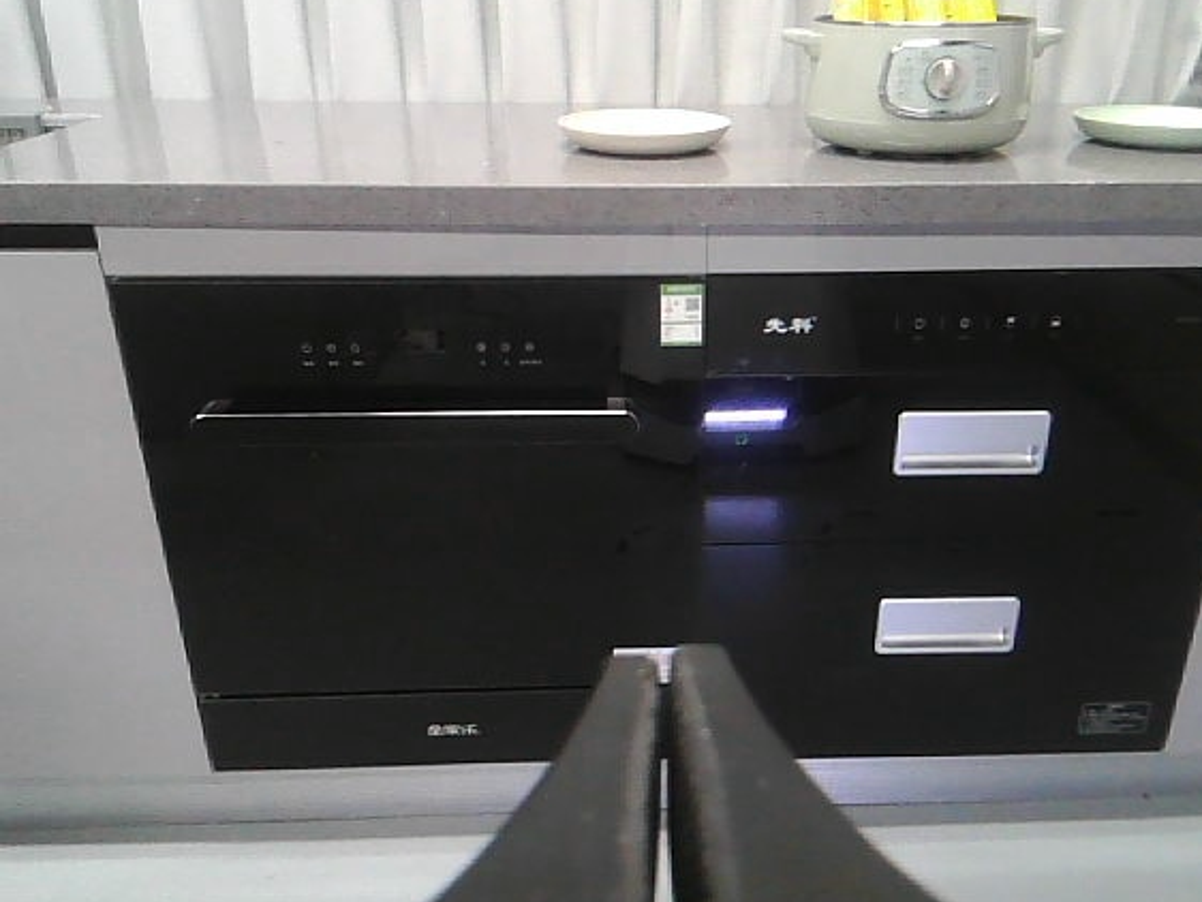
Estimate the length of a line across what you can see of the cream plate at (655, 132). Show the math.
Actual span ≈ 17.2 cm
Edge pixels: (565, 132), (721, 132)
Apparent span = 721 - 565 = 156 px
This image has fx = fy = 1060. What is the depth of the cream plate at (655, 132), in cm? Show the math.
Depth = focal length · actual span / apparent span = 1060 · 17.2 / 156 = 116.9 cm
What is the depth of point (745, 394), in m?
1.124
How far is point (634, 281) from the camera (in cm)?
104.9
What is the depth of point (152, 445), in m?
1.096
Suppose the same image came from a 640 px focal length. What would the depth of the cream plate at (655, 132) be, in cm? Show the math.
Depth = focal length · actual span / apparent span = 640 · 17.2 / 156 = 70.6 cm
